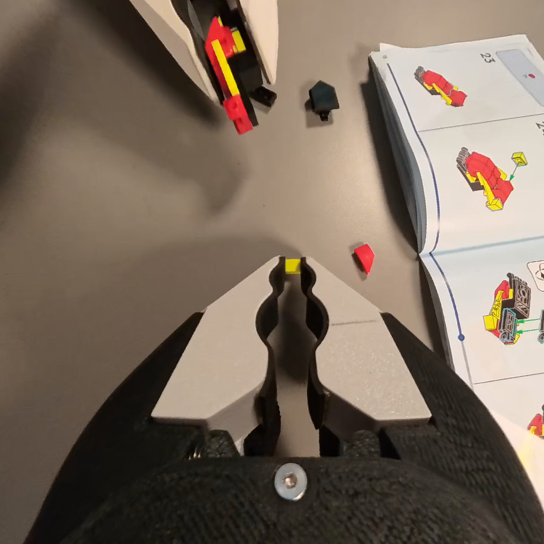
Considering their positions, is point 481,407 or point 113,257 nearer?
point 481,407

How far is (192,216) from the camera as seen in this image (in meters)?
0.17

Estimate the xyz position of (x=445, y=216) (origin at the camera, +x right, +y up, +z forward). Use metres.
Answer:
(0.087, 0.027, 0.137)

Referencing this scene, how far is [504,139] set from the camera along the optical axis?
142 mm

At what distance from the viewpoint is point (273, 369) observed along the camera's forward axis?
0.249 feet

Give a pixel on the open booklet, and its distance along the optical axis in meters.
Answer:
(504, 184), 0.136 meters

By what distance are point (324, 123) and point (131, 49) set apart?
5.41 inches

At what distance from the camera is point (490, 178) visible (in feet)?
0.45

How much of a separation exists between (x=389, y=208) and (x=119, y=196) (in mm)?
157

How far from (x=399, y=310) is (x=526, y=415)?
0.07 meters

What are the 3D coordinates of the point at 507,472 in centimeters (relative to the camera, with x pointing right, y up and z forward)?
(4.6, -3.9, 4.9)

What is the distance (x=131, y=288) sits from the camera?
161 mm

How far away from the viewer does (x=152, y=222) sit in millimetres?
169

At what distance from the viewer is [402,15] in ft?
0.63

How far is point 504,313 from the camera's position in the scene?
13.1 centimetres

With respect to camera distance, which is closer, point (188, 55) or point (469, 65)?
point (188, 55)

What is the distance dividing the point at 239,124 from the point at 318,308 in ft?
0.32
